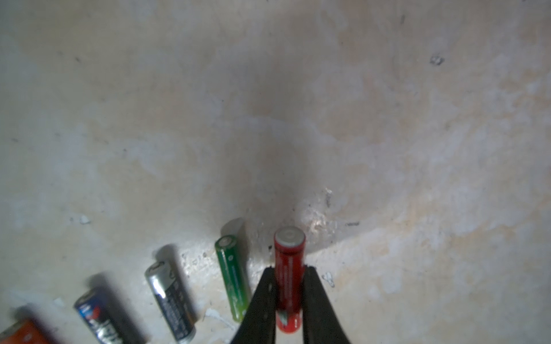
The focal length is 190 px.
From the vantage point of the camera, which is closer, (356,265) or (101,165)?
(101,165)

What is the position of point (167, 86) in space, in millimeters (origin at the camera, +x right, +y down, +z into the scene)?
(-45, -31, 77)

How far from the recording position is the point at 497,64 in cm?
9.7

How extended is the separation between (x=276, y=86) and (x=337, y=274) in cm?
10.0

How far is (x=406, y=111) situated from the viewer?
9.5 cm

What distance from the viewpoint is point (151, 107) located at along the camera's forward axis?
7.8cm

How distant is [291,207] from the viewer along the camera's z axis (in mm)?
98

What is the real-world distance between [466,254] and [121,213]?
196mm

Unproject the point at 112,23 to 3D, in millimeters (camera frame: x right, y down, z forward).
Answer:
(-61, -49, 70)

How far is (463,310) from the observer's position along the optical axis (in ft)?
0.444

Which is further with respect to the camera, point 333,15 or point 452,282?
point 452,282

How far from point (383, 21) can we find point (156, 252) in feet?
0.469

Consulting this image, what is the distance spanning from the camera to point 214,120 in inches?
3.27

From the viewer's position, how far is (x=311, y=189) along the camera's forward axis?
9.7 cm

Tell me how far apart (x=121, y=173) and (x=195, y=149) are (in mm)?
32

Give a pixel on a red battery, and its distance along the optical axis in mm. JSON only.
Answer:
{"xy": [289, 285], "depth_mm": 80}

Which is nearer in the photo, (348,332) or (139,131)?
(139,131)

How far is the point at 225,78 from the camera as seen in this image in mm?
80
